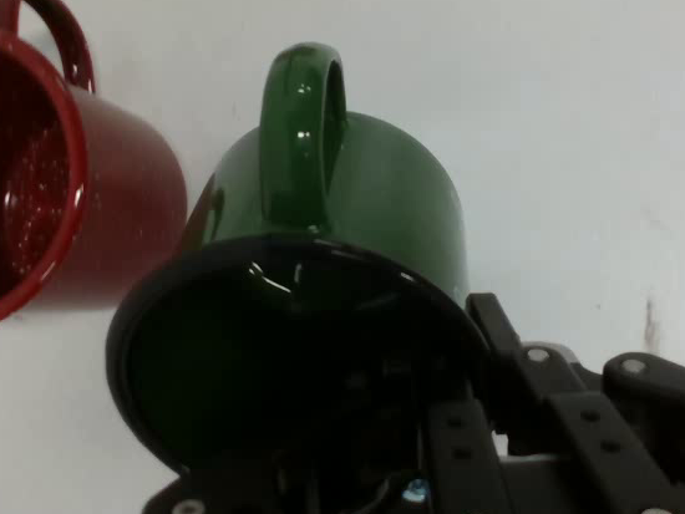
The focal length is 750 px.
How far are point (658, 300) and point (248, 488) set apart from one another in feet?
0.69

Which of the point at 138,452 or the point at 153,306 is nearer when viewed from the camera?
the point at 153,306

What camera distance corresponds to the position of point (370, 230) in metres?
0.15

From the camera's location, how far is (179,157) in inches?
12.69

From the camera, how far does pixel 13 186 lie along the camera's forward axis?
31.8cm

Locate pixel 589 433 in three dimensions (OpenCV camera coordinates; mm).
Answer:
(37, 26, 113)

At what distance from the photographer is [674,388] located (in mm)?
137

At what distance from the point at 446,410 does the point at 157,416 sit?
0.278ft

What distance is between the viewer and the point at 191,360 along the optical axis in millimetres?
196

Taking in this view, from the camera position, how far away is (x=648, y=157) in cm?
28.3

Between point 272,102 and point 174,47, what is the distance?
7.67 inches

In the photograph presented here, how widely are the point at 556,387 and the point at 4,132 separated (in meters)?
0.25

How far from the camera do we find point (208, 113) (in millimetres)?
321

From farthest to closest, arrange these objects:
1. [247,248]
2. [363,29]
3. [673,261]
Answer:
[363,29] > [673,261] > [247,248]

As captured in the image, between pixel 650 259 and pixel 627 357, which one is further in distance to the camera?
pixel 650 259

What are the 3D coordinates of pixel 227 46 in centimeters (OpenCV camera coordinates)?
(-4.9, -9.0, 32.0)

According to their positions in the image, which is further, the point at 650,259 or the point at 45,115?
the point at 45,115

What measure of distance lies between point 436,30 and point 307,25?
0.177ft

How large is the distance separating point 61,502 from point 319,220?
9.25 inches

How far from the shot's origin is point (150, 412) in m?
0.18

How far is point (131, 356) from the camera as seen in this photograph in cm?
16.8

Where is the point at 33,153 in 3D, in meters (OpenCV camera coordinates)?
(-0.130, -0.044, 0.320)

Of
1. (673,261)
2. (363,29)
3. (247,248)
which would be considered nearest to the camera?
(247,248)
